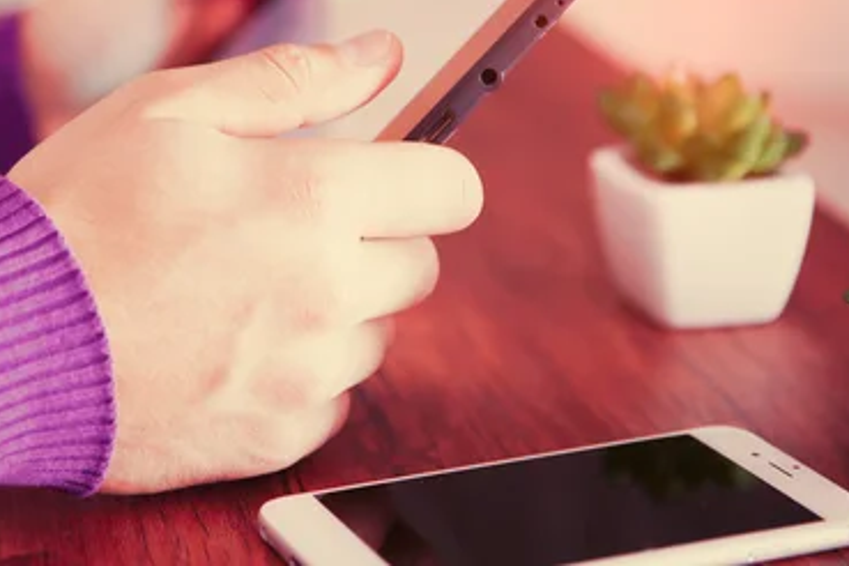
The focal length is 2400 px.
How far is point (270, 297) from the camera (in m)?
0.736
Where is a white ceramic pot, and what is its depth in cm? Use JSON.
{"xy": [702, 242], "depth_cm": 84.1}
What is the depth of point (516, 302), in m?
0.896
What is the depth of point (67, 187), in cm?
73.7
